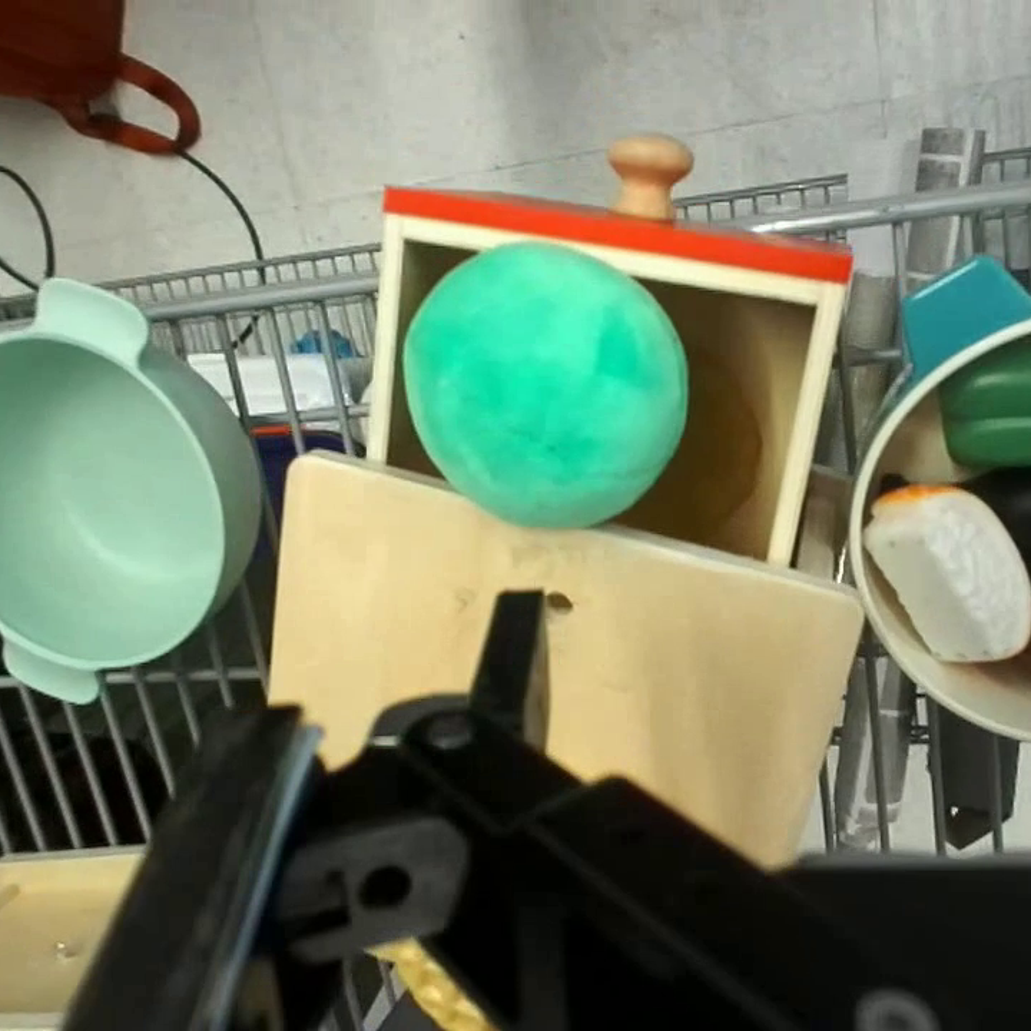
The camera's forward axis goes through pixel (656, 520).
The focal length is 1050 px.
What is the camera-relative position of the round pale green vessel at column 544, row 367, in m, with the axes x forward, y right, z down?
(0.218, -0.021, -0.031)
